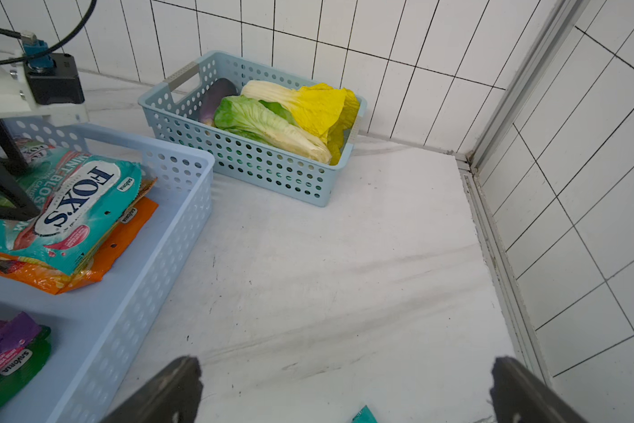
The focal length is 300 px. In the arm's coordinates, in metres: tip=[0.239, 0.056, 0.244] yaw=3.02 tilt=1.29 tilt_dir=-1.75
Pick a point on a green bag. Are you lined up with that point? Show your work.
Green bag: pixel (20, 370)
Where the gripper would land if lowered straight down: below the image
Gap right in the image ≈ -0.236 m
Gap up in the image ≈ 0.058 m
Image right, in the arm's axes = (cos(yaw), sin(yaw)) = (cos(3.02), sin(3.02)) = (-0.993, 0.121)
Image up, in the arm's axes = (-sin(yaw), cos(yaw)) = (-0.121, -0.993)
Move = gap right × image right + gap up × image up = -0.236 × (-0.993, 0.121) + 0.058 × (-0.121, -0.993) = (0.227, -0.086) m
New position = tip + move = (0.239, 0.056) + (0.227, -0.086) = (0.466, -0.030) m
Length of the move = √(0.227² + (-0.086)²) = 0.243 m
Lined up (within 0.02 m)? 0.243 ≥ 0.02, so no
